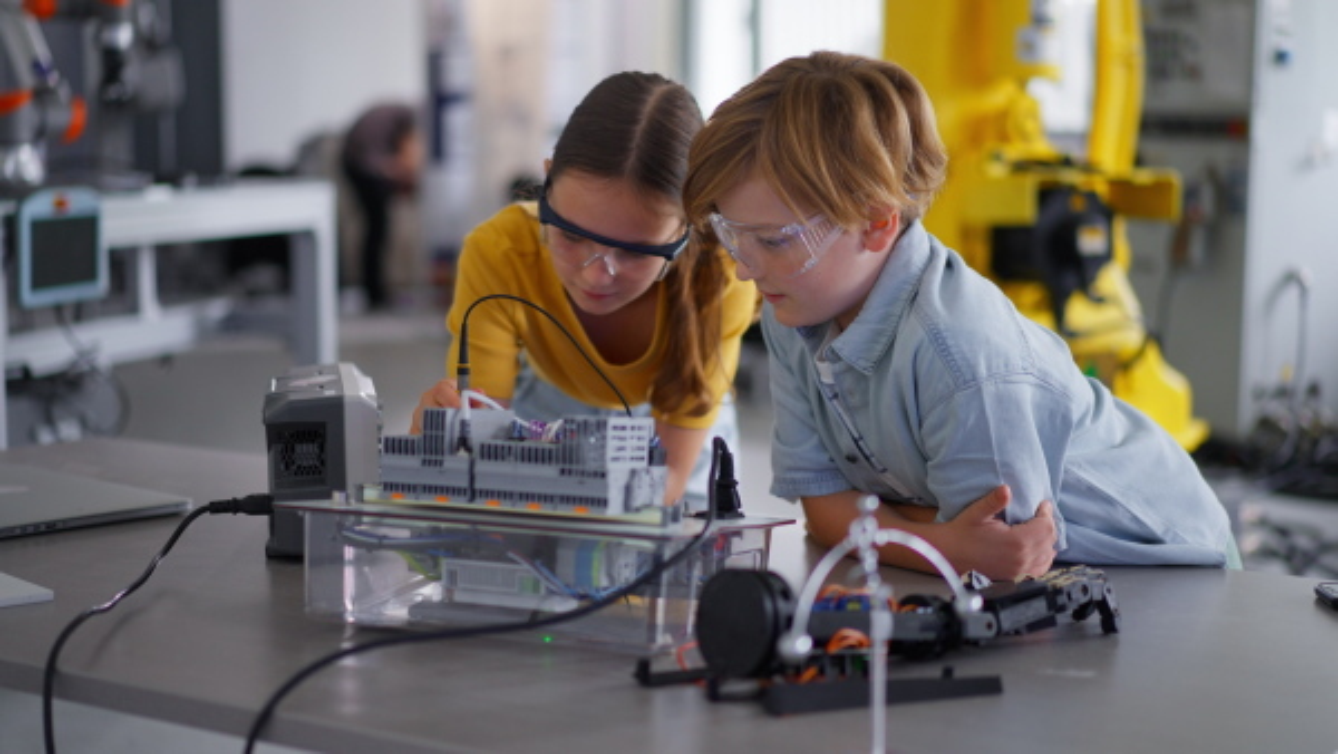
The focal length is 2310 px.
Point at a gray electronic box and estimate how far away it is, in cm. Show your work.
Pixel: (317, 442)
Endpoints: (284, 556), (342, 364)
Apparent span = sqrt((342 - 284)**2 + (556 - 364)**2) = 201 px
Physical span ~ 19.6 cm
Distance from the camera = focal length * physical span / apparent span = 2310 * 19.6 / 201 = 225.3 cm
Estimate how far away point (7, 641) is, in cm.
197.0
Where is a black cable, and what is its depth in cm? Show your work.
Pixel: (538, 308)
Endpoints: (460, 329), (629, 404)
Apparent span = sqrt((629 - 460)**2 + (404 - 329)**2) = 185 px
Physical span ~ 17.5 cm
Distance from the camera = focal length * physical span / apparent span = 2310 * 17.5 / 185 = 218.5 cm
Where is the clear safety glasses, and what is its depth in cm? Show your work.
Pixel: (603, 246)
Endpoints: (540, 221), (672, 259)
Apparent span = sqrt((672 - 540)**2 + (259 - 221)**2) = 137 px
Physical span ~ 14.6 cm
Distance from the camera = focal length * physical span / apparent span = 2310 * 14.6 / 137 = 246.2 cm
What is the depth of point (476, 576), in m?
1.994
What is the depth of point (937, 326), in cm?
219.0
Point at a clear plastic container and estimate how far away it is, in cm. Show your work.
Pixel: (516, 567)
Endpoints: (306, 563), (766, 567)
Apparent span = sqrt((766 - 306)**2 + (567 - 563)**2) = 460 px
Physical span ~ 39.4 cm
Distance from the camera = focal length * physical span / apparent span = 2310 * 39.4 / 460 = 197.9 cm
